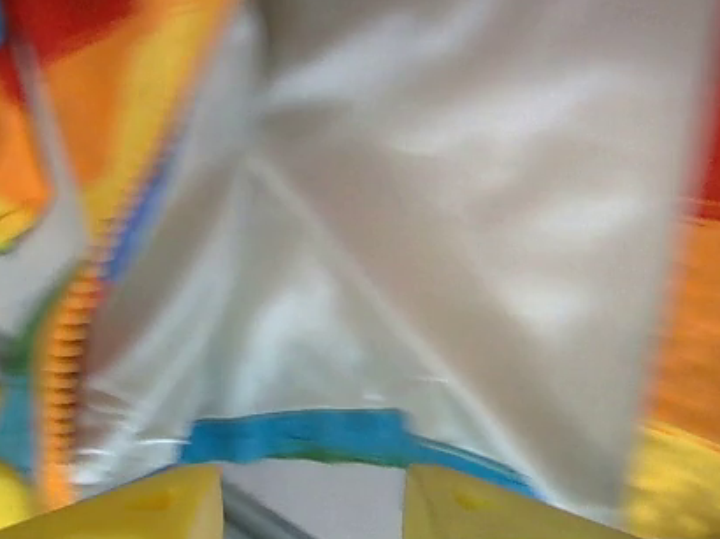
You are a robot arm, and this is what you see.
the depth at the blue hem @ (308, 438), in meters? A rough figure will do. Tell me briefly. Along the camera's viewing axis, the blue hem @ (308, 438) is 0.29 meters out.
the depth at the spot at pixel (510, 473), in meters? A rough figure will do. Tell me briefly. Along the camera's viewing axis, the spot at pixel (510, 473) is 0.24 meters out.
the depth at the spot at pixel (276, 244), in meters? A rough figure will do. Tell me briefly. Along the camera's viewing axis, the spot at pixel (276, 244) is 0.28 meters out.
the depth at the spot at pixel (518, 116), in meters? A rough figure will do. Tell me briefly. Along the camera's viewing axis, the spot at pixel (518, 116) is 0.20 meters out.
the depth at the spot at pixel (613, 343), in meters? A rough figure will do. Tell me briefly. Along the camera's viewing axis, the spot at pixel (613, 343) is 0.20 meters out.
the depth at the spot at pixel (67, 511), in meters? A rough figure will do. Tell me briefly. Along the camera's viewing axis, the spot at pixel (67, 511) is 0.08 meters out.
